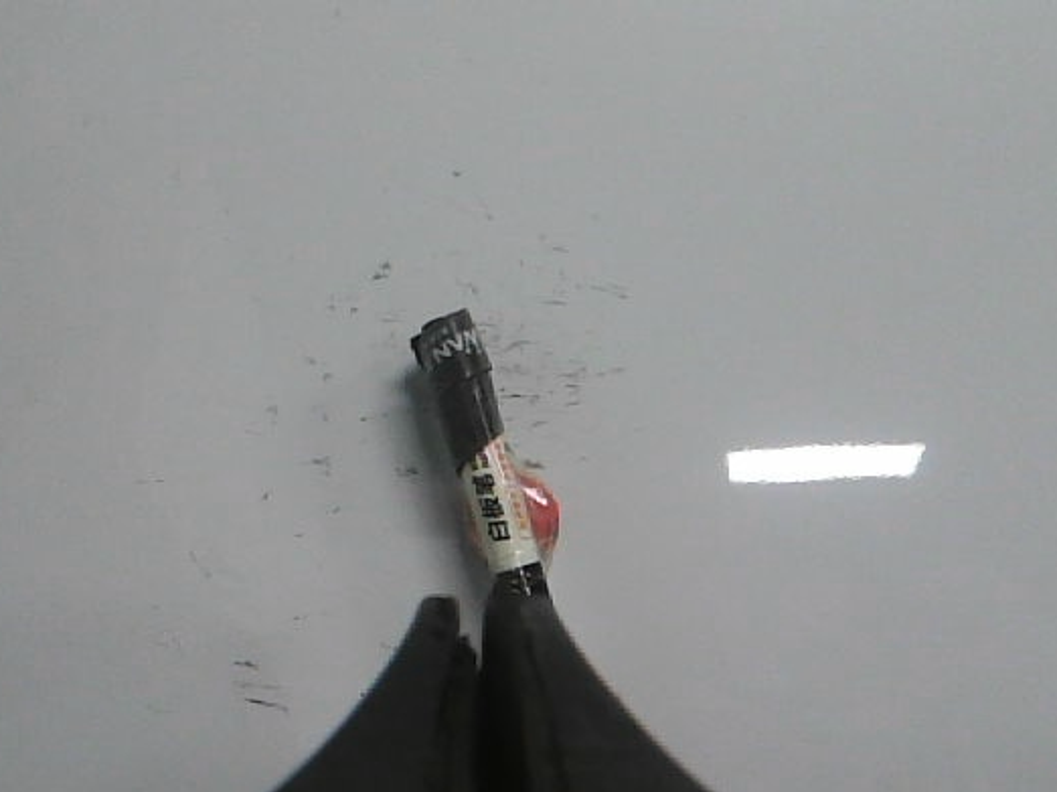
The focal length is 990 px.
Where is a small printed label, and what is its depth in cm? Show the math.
Position in the image: (499, 507)
Edges: (482, 453), (516, 567)
Apparent size = √((516 − 482)² + (567 − 453)²) = 119 px
Real size ≈ 3.5 cm
Depth = focal length × real size / apparent size = 990 × 3.5 / 119 = 29.1 cm
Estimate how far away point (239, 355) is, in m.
0.327
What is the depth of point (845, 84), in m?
0.330
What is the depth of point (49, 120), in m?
0.337
